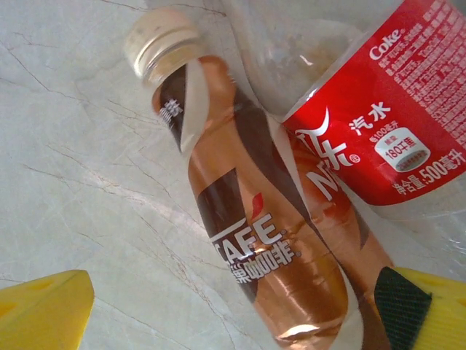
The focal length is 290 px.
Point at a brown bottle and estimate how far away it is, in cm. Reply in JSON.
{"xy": [306, 260], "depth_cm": 9.8}
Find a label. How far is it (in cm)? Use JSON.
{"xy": [384, 124], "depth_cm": 8.1}
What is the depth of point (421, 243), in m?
0.144
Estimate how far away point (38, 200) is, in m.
0.176
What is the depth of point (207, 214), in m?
0.112
